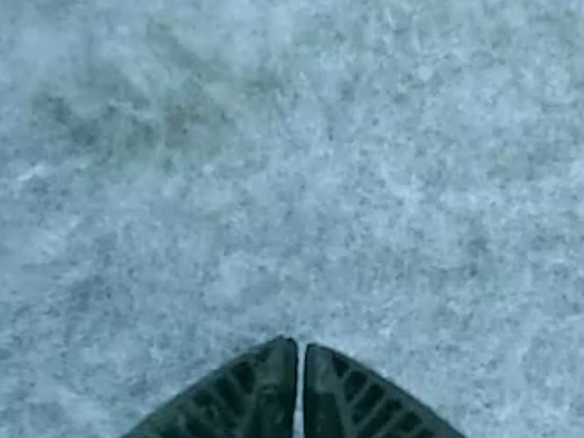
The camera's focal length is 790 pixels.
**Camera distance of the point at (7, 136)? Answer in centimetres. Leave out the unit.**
14.7

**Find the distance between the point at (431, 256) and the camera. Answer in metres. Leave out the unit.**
0.136

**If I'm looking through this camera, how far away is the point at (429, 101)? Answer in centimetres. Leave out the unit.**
13.9

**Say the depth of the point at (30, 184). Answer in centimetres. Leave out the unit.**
14.6

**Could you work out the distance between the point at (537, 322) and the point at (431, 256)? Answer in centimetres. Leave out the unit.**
2.1

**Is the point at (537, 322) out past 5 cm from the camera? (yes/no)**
yes

